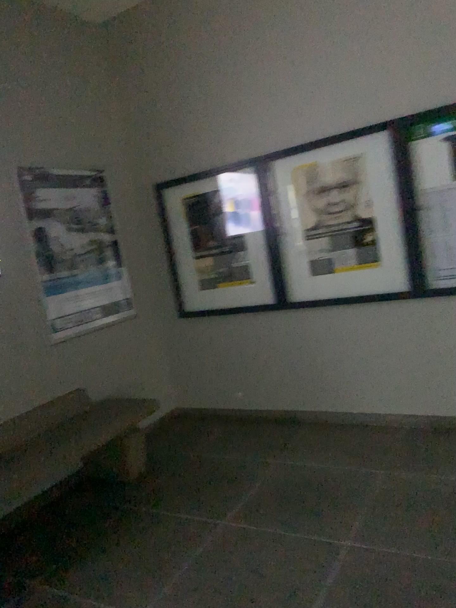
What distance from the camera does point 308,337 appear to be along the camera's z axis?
147 inches

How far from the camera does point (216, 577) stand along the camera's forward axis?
2.25 m

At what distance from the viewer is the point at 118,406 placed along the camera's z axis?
349 centimetres

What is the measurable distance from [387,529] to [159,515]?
4.02 feet

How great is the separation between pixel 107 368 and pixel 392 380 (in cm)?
209

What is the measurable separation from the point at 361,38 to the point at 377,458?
2588mm

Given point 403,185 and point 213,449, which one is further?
point 213,449

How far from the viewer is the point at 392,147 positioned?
3176 millimetres

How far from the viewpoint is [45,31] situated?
3613mm

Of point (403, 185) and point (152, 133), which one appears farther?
point (152, 133)

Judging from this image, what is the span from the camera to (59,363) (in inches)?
137

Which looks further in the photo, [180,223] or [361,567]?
[180,223]

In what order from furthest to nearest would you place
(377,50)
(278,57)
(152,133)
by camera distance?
1. (152,133)
2. (278,57)
3. (377,50)

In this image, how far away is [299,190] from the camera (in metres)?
3.54

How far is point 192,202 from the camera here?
13.2ft

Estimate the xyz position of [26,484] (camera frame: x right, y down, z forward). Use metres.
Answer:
(-1.00, 0.93, 2.52)

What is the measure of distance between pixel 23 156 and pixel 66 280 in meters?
0.88

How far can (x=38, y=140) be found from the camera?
3518mm

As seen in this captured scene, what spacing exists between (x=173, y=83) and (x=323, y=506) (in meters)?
3.15

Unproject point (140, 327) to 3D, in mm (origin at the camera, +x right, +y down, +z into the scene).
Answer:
(-713, 250, 4160)

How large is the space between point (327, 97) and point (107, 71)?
183cm

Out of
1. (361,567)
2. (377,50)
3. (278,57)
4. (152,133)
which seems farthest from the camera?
(152,133)

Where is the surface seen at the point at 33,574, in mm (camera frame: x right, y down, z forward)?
(-952, 1364, 2490)
